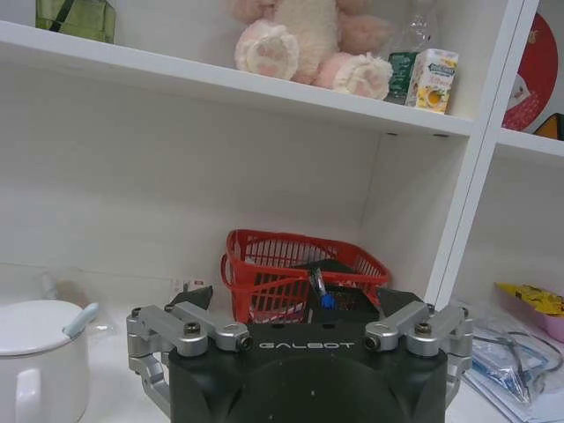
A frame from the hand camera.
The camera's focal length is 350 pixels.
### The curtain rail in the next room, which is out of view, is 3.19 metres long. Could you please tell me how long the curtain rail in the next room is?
3.19 metres

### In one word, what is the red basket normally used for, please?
Storage

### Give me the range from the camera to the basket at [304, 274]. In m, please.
approx. 0.470 meters

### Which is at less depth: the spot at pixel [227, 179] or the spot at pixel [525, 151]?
the spot at pixel [525, 151]

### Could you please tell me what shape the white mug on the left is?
The white mug is roughly cylindrical.

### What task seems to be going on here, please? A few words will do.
A robot gripper facing cluttered shelves

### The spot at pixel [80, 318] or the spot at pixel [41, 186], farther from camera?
the spot at pixel [41, 186]

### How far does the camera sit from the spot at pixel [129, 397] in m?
approx. 0.355 meters

